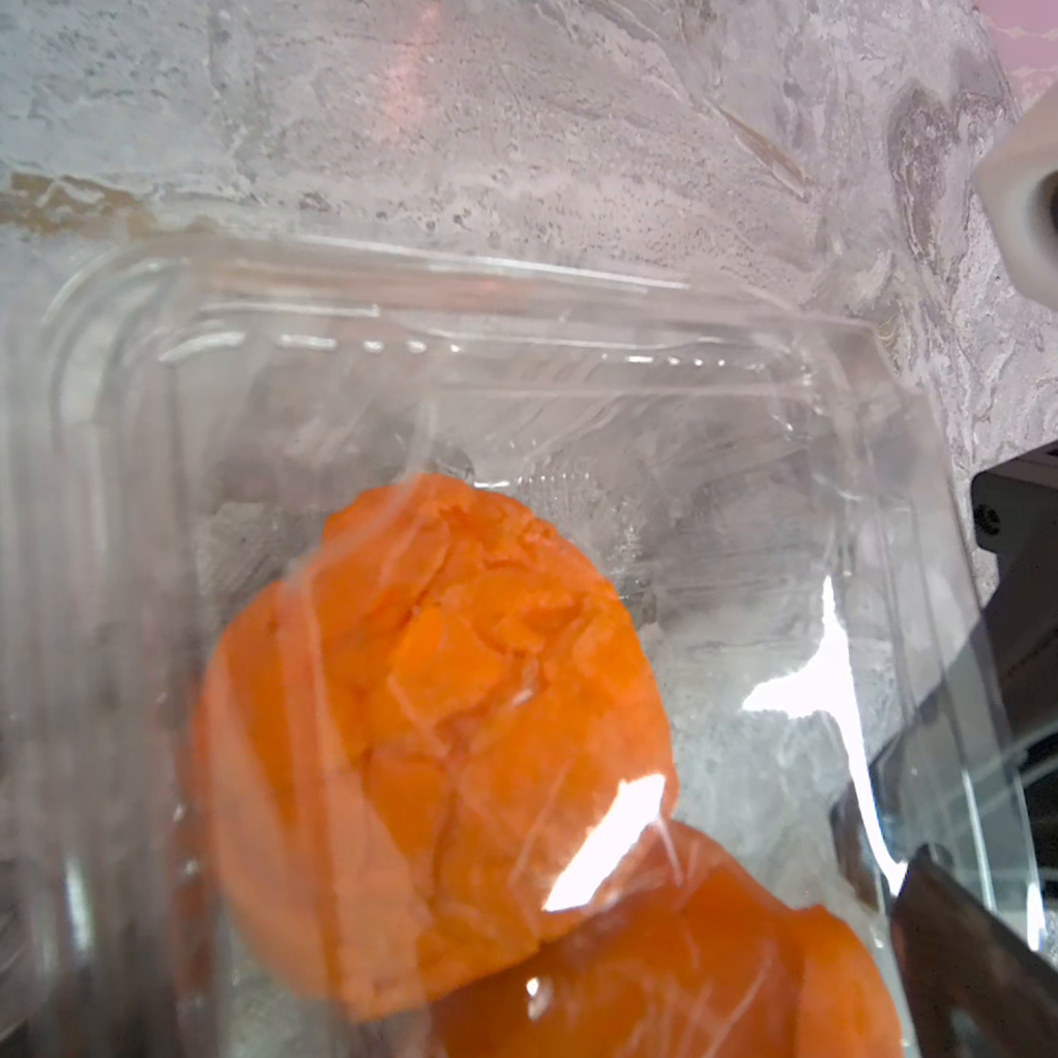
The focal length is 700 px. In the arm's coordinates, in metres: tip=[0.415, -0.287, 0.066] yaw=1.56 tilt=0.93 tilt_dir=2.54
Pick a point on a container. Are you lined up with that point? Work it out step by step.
Container: at (637, 377)
Going straight down, the gripper lands at: (564, 897)
Offset right in the image ≈ 0.063 m
Offset up in the image ≈ 0.108 m
Image right, in the arm's axes = (cos(yaw), sin(yaw)) = (cos(1.56), sin(1.56)) = (0.011, 1.000)
Image up, in the arm's axes = (-sin(yaw), cos(yaw)) = (-1.000, 0.011)
Move = offset right × image right + offset up × image up = 0.063 × (0.011, 1.000) + 0.108 × (-1.000, 0.011) = (-0.107, 0.064) m
Goal = tip + move = (0.415, -0.287) + (-0.107, 0.064) = (0.308, -0.223) m
Distance to move = √((-0.107)² + 0.064²) = 0.125 m
Lined up (within 0.02 m)? 0.125 ≥ 0.02, so no
